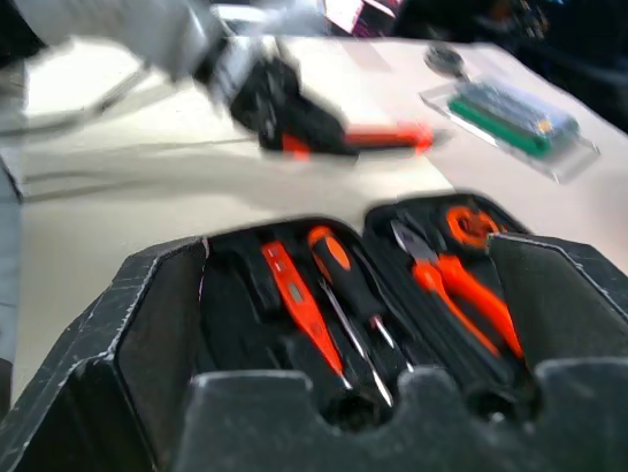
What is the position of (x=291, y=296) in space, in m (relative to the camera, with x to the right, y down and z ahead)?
(-0.014, 0.038, 0.287)

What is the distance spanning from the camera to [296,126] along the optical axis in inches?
13.21

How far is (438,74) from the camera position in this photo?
2.320 ft

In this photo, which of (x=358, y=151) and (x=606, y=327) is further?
(x=358, y=151)

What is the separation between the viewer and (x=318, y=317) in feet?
0.909

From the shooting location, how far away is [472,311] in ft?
1.010

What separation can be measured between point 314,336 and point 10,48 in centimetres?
26.2

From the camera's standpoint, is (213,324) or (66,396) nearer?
(66,396)

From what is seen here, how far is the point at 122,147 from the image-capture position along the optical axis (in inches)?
15.89

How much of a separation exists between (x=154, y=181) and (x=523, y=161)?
0.413 metres

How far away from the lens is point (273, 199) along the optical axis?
39.2 centimetres

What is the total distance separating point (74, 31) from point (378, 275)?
0.837 feet

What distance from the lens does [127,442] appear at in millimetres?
63

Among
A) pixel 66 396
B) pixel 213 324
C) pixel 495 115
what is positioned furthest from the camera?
pixel 495 115

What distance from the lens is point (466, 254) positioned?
346mm

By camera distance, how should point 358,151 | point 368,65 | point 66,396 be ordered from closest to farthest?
point 66,396, point 358,151, point 368,65

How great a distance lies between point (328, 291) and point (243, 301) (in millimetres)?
55

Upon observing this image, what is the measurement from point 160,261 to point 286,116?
271 mm

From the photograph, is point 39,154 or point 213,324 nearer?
point 213,324

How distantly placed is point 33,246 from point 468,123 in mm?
499

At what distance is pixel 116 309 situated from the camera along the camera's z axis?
64 mm

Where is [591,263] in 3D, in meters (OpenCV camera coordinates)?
(0.044, 0.004, 0.071)

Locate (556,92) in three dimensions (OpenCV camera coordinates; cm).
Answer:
(39.6, -23.4, 73.1)
